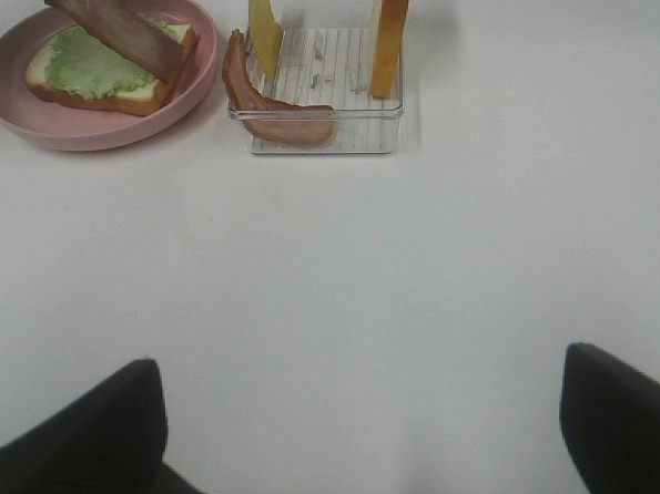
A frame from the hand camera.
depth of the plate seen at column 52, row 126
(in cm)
46.2 centimetres.
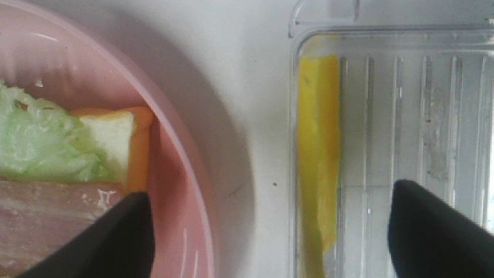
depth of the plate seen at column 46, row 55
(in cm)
19.2 centimetres.
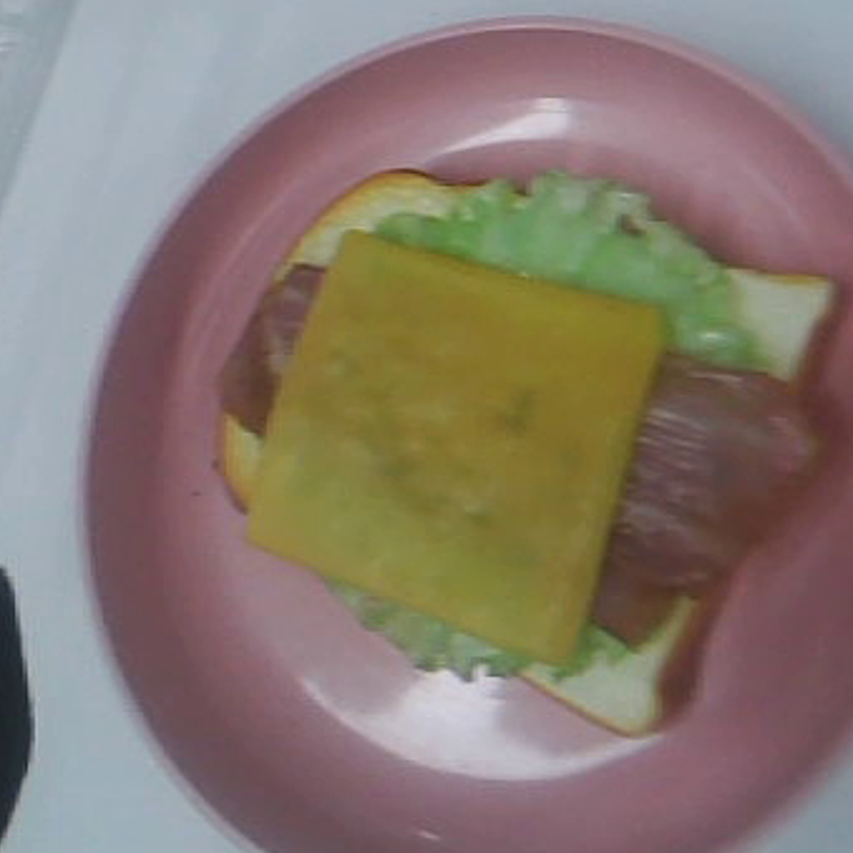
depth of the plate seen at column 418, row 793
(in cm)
29.9 centimetres.
